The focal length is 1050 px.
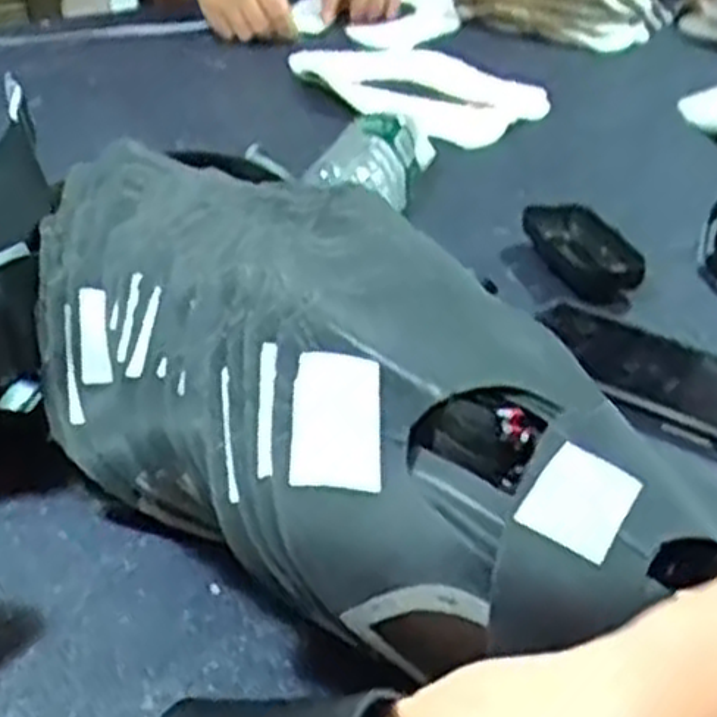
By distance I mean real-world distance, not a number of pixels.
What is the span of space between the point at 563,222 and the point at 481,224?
2.70 inches

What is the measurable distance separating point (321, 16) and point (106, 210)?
83.1cm

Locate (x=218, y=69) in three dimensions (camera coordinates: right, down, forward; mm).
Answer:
(-141, -290, 1058)

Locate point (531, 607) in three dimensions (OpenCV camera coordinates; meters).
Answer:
(0.055, 0.079, 0.333)

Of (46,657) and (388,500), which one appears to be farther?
(46,657)

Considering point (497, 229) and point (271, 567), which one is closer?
point (271, 567)

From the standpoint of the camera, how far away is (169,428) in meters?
0.400

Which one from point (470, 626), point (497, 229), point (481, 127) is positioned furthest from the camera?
point (481, 127)

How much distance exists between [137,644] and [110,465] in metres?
0.080

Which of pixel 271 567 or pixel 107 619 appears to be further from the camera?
pixel 107 619

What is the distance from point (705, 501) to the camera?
1.329 ft

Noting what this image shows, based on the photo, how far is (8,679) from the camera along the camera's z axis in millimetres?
389

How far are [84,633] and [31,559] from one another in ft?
0.176

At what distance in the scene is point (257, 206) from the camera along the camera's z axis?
1.654 feet

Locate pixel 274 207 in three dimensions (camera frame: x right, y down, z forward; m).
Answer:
(-0.040, -0.072, 0.501)

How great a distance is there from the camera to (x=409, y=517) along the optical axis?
35.6 centimetres

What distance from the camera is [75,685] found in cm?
38.4

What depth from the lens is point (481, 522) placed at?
1.170 ft

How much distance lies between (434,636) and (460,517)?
4.1cm

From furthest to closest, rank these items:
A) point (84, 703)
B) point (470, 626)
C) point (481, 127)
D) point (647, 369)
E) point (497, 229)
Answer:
1. point (481, 127)
2. point (497, 229)
3. point (647, 369)
4. point (84, 703)
5. point (470, 626)

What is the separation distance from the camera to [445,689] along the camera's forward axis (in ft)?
0.892

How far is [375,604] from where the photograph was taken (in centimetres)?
34.4

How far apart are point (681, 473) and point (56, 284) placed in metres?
0.283
